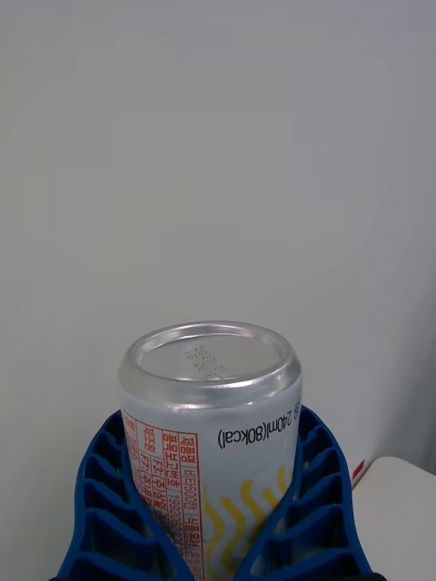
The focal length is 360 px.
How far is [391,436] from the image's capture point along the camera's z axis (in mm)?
634

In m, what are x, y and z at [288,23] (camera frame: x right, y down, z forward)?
(0.052, -0.196, 0.257)

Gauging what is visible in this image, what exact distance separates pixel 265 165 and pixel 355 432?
0.42m

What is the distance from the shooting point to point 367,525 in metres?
0.51

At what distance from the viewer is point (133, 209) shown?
0.21 meters

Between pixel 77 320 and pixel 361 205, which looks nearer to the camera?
pixel 77 320

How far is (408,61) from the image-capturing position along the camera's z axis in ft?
1.28

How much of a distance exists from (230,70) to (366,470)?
2.072 feet

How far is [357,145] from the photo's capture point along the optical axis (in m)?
0.36

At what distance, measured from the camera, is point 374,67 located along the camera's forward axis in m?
0.35

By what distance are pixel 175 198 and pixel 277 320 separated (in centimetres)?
15.6

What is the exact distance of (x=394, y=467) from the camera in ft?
1.97

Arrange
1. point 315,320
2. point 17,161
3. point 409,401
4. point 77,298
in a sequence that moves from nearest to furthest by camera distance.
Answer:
point 17,161, point 77,298, point 315,320, point 409,401

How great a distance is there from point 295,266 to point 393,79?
0.24m

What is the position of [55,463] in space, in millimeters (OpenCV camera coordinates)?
(-92, 98, 202)

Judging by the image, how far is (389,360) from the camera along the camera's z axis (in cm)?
54.8

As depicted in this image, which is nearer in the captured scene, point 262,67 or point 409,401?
point 262,67
